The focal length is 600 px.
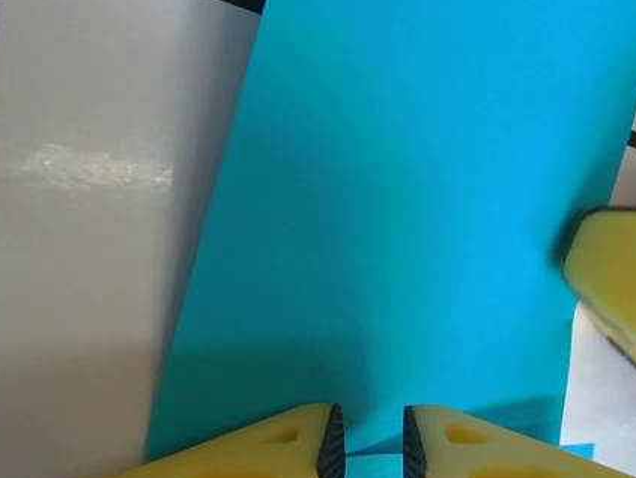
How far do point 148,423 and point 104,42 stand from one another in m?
0.047

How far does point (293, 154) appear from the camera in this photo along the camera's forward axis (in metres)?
0.081

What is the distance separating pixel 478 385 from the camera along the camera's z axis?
0.114 meters

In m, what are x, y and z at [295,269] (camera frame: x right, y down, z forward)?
(-0.003, 0.004, 0.085)

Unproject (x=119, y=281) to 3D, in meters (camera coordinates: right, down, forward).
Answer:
(-0.023, 0.005, 0.073)

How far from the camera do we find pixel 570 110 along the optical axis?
0.112m

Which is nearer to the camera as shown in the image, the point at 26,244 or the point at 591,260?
the point at 26,244

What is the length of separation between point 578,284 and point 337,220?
0.188ft

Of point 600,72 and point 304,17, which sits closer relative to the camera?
point 304,17

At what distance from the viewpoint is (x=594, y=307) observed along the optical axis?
0.114 meters

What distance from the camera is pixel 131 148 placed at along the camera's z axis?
2.78 inches

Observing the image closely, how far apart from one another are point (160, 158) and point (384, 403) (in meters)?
0.055

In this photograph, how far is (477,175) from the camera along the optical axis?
10.2 centimetres

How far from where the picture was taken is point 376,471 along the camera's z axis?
0.103 meters

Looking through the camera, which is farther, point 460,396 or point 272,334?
point 460,396

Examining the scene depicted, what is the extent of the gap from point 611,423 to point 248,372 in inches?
4.78

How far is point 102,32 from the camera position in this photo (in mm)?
66

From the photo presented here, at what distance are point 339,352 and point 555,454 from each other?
34 millimetres

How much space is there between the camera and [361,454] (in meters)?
0.100

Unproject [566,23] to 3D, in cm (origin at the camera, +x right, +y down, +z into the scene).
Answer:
(4.6, -4.0, 10.6)
